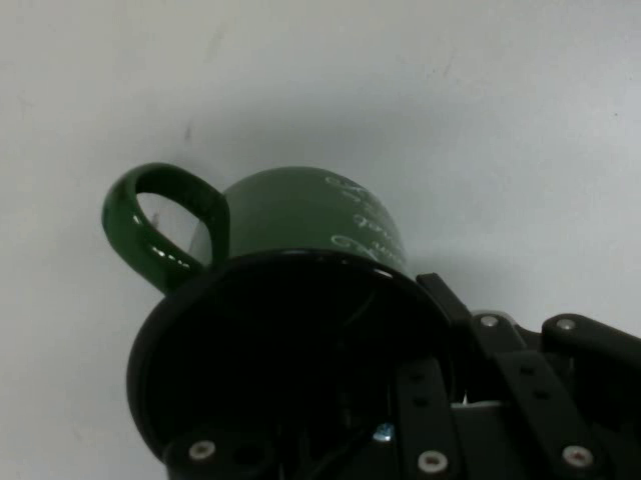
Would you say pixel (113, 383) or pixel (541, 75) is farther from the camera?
Pixel (113, 383).
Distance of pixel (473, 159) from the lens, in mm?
Roughly 257 millimetres.
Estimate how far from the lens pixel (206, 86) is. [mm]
Roughly 262 millimetres.
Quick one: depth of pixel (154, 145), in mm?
Roughly 269 millimetres.
